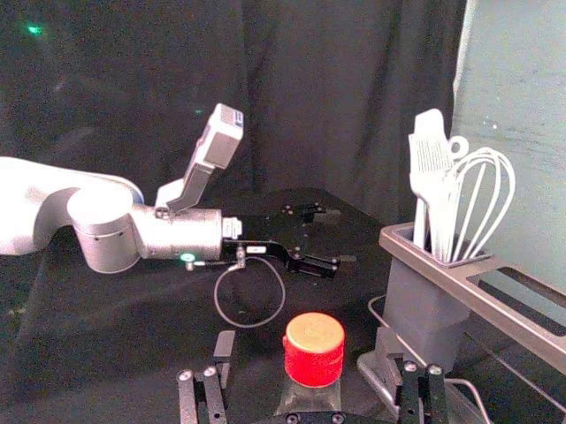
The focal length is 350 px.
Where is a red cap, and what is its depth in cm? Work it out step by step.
Location: (314, 352)
Edge pixels: (310, 387), (315, 312)
Apparent span = √((315 - 310)² + (387 - 312)²) = 75 px
Actual span ≈ 3.6 cm
Depth = focal length × actual span / apparent span = 350 × 3.6 / 75 = 16.8 cm
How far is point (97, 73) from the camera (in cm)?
64.8
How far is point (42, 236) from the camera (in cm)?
34.9
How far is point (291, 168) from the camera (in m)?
0.865
